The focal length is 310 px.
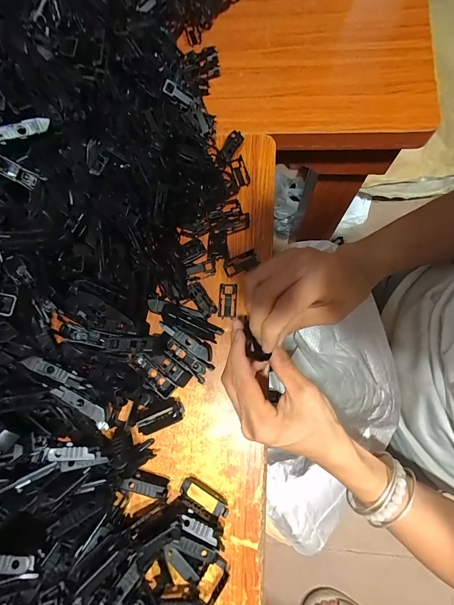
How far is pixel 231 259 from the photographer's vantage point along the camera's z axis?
0.357 m

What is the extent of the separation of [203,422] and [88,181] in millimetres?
283

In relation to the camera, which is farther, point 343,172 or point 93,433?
point 343,172

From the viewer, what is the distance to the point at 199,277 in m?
0.358

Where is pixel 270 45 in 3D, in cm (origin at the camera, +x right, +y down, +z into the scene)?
(6.0, -35.1, 42.1)

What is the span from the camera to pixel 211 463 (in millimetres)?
318

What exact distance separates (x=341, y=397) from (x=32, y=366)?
0.382 metres

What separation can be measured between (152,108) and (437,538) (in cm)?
50.4

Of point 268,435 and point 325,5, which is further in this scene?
point 325,5

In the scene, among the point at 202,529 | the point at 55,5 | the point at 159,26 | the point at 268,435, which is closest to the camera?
the point at 268,435

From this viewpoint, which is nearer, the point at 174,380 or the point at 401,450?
the point at 174,380

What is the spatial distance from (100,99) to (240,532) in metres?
0.478

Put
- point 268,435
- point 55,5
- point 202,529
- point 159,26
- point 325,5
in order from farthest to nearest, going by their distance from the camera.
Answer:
1. point 325,5
2. point 159,26
3. point 55,5
4. point 202,529
5. point 268,435

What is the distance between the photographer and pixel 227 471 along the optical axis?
31.4cm

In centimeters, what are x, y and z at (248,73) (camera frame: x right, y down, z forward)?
(2.9, -30.9, 41.6)

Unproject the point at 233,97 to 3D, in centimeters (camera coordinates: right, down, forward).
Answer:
(0.9, -27.2, 40.8)

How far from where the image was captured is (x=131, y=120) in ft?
1.100

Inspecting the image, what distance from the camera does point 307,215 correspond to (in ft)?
1.994

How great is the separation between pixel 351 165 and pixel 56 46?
0.406 metres

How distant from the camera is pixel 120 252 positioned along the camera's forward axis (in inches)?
13.03

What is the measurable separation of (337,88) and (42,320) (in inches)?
17.68

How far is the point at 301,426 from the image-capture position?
235 mm

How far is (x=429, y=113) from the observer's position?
37.7 cm
